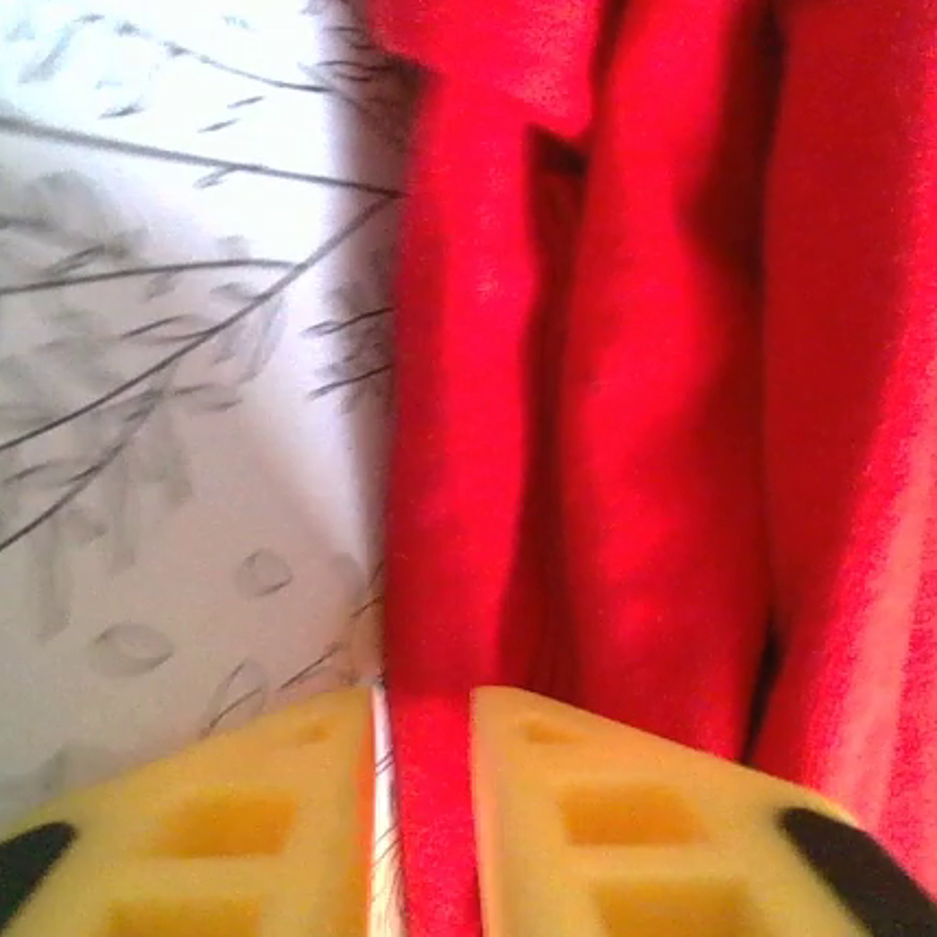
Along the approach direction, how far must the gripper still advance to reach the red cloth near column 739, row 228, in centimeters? Still 2.1 cm.
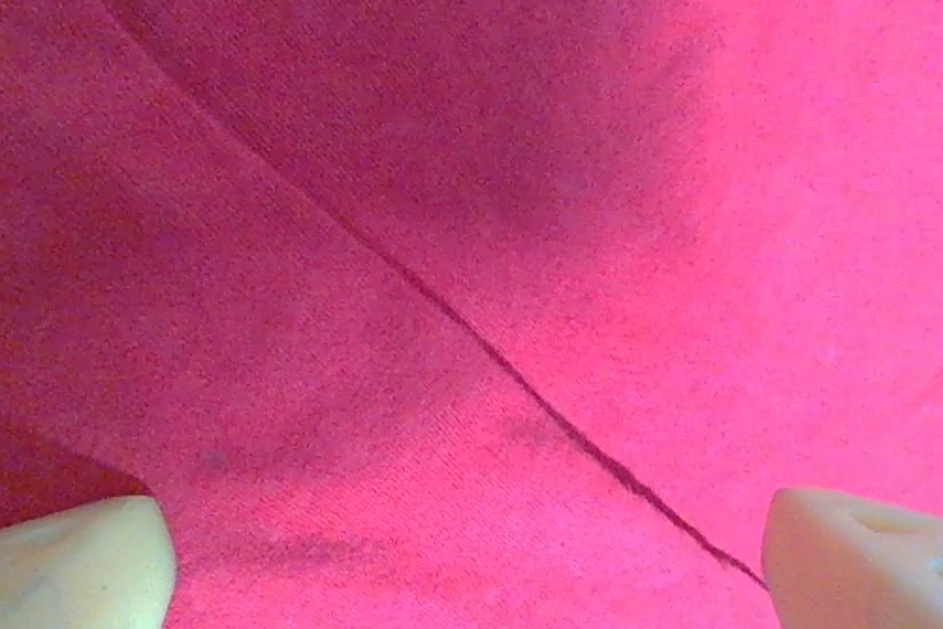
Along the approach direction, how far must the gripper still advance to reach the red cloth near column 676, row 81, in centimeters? Still 6.9 cm.
